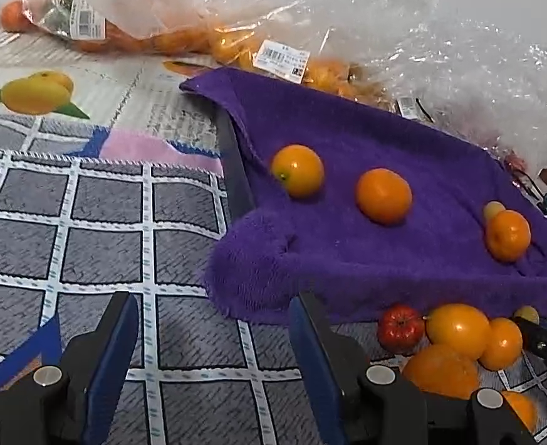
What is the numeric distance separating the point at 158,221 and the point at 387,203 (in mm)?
148

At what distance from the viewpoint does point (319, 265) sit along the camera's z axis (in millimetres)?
160

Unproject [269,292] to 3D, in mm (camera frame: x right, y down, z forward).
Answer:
(-1, 29, 161)

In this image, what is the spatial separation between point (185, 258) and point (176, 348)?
47 millimetres

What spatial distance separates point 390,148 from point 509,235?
14.8 centimetres

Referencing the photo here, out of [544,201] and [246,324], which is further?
[544,201]

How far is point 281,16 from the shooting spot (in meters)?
0.388

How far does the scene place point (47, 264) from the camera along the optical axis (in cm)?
14.9

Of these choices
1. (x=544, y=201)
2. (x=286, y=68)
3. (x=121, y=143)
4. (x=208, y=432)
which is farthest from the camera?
(x=544, y=201)

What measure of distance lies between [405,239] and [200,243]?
0.150 meters

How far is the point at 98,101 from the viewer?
25.8 cm

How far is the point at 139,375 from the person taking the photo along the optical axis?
0.132m

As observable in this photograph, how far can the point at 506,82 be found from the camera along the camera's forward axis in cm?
37.9

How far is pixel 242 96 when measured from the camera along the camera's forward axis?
291 millimetres

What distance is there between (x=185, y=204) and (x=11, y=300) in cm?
10.5

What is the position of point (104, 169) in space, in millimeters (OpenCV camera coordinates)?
(-96, -30, 204)

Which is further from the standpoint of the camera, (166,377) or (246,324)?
(246,324)

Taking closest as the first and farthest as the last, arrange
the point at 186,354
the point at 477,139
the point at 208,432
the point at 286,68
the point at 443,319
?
the point at 208,432, the point at 186,354, the point at 443,319, the point at 286,68, the point at 477,139

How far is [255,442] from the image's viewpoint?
128mm

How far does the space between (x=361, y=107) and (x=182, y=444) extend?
31.6 centimetres

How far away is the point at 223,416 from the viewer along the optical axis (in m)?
0.132

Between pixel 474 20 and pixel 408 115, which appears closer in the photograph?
pixel 408 115

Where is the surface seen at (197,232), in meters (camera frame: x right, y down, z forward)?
(-0.039, 0.005, 0.194)
